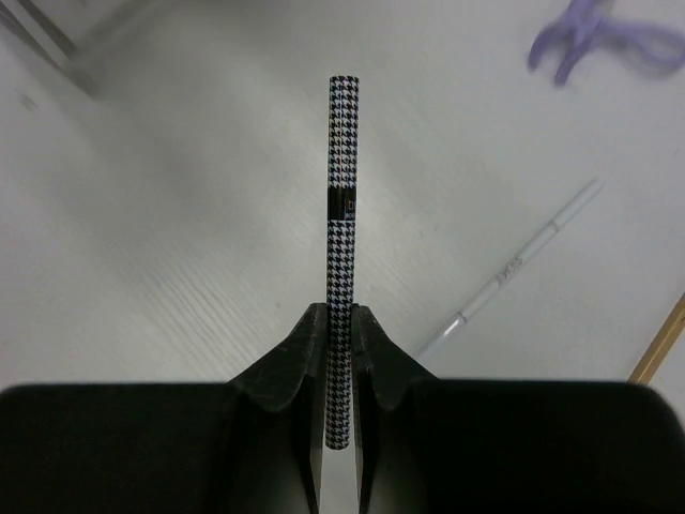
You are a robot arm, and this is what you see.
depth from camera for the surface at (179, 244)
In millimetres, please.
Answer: 257 millimetres.
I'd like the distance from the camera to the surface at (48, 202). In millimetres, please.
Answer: 263 millimetres.
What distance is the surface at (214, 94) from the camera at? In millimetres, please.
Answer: 271 millimetres.
